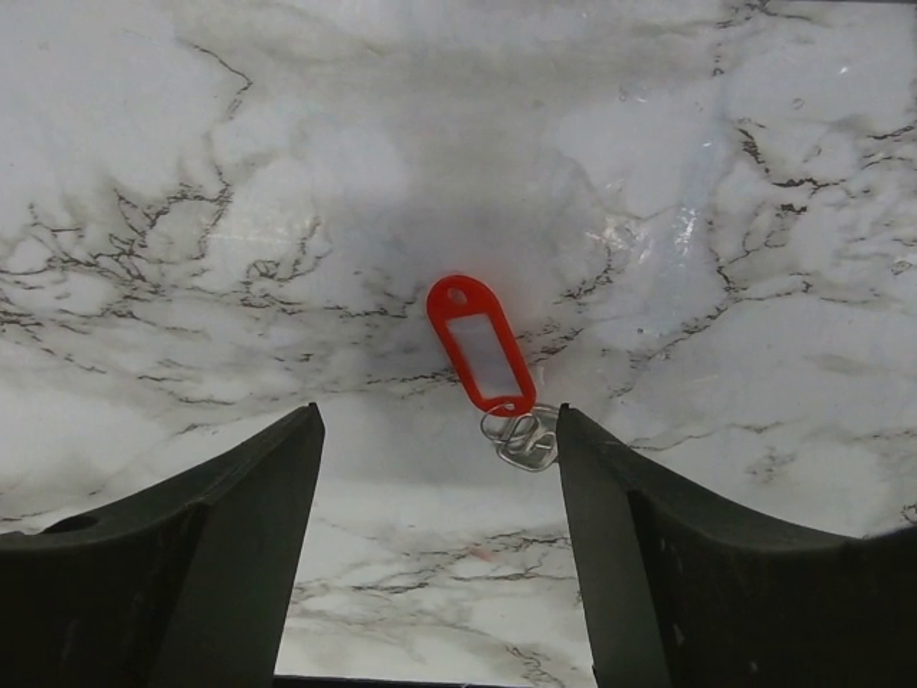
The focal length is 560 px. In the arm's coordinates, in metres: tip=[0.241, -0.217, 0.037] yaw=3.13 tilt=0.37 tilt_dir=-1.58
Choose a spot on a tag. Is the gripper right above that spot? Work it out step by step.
Tag: pixel (466, 316)
Spot straight below the gripper: (441, 372)
Offset right in the picture ≈ 0.008 m
Offset up in the picture ≈ 0.021 m
Picture right, in the arm's axes = (cos(yaw), sin(yaw)) = (cos(3.13), sin(3.13)) = (-1.000, 0.012)
Picture up, in the arm's axes = (-sin(yaw), cos(yaw)) = (-0.012, -1.000)
Move = offset right × picture right + offset up × picture up = 0.008 × (-1.000, 0.012) + 0.021 × (-0.012, -1.000) = (-0.008, -0.021) m
Target = tip + move = (0.241, -0.217) + (-0.008, -0.021) = (0.233, -0.238) m
Length of the move = √((-0.008)² + (-0.021)²) = 0.022 m
Lined up (within 0.02 m)? 0.022 ≥ 0.02, so no
